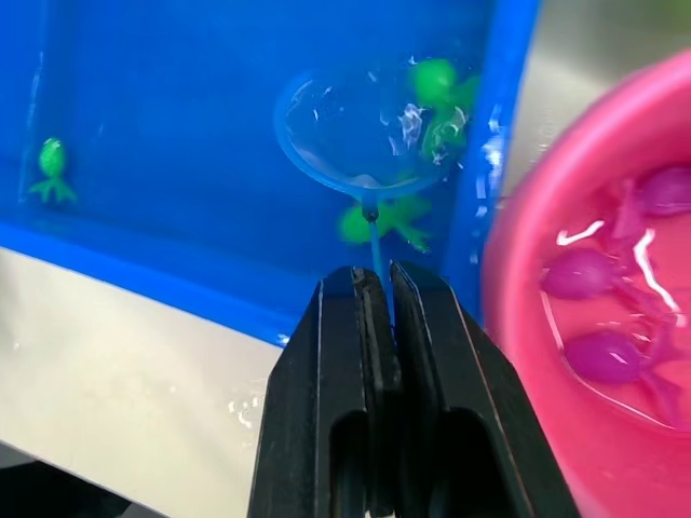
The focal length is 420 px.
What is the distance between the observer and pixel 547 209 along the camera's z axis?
0.097 metres

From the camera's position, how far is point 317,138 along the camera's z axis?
0.583 feet

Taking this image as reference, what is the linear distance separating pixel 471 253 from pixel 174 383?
21.1 cm

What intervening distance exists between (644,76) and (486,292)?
0.199 ft

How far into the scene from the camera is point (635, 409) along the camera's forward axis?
0.490 ft

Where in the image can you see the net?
[363,135]

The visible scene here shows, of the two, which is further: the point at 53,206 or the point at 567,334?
the point at 53,206

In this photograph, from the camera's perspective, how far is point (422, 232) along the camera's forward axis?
0.160 m

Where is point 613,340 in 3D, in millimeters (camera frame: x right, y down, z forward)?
(97, 30, 150)

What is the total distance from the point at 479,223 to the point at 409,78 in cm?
8.5

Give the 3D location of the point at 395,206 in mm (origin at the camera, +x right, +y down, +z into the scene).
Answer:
(19, -19, 159)

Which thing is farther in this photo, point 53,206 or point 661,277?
point 53,206

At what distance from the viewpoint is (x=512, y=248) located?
0.098 meters

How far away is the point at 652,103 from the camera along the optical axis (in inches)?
3.71

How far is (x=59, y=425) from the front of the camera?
296 mm

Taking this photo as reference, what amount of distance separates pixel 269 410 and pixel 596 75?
17.6 cm

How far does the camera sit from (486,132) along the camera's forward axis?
0.115m

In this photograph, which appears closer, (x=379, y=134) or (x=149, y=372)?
(x=379, y=134)
